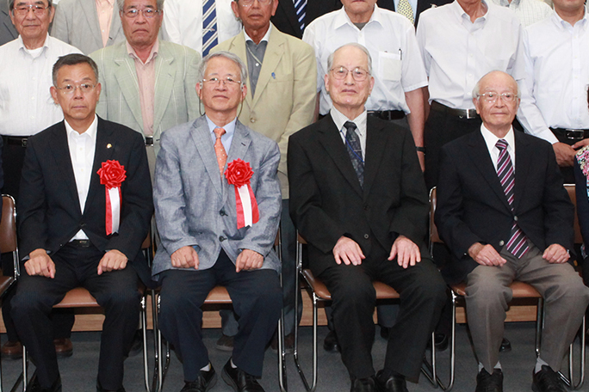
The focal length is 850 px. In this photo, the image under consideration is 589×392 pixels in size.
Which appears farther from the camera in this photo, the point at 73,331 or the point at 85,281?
the point at 73,331

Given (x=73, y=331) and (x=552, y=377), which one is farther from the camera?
(x=73, y=331)

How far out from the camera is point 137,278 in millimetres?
3544

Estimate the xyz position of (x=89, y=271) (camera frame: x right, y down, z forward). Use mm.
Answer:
(-879, 320, 3599)

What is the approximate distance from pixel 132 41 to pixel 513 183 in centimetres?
185

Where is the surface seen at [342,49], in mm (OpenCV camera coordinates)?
(206, -644, 3702)

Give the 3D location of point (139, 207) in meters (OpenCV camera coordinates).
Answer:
(-0.68, 0.05, 3.71)

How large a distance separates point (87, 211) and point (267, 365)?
1.12 metres

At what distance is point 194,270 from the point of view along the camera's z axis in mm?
3610

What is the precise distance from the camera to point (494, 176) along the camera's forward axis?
150 inches

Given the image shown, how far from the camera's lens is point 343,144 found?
3.74 meters

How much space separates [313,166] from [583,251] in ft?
4.07

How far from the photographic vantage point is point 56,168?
361 cm

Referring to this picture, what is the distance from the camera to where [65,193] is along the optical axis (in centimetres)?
361

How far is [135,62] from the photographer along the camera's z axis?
402 centimetres

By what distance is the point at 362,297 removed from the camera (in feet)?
11.6

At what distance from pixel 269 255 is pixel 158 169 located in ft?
2.01

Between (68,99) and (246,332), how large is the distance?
1.25 metres

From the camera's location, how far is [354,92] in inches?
144

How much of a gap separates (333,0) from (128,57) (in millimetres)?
1264
